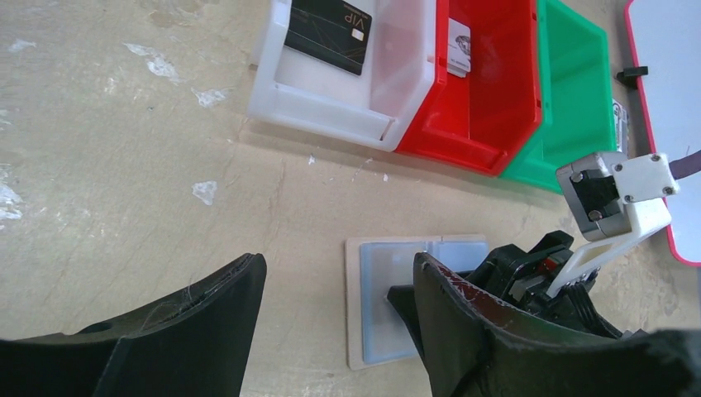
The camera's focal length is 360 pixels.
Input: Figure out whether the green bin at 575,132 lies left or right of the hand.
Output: Right
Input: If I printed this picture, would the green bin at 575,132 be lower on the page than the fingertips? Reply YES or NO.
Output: NO
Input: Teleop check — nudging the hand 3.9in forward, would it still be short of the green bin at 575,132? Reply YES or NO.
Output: YES
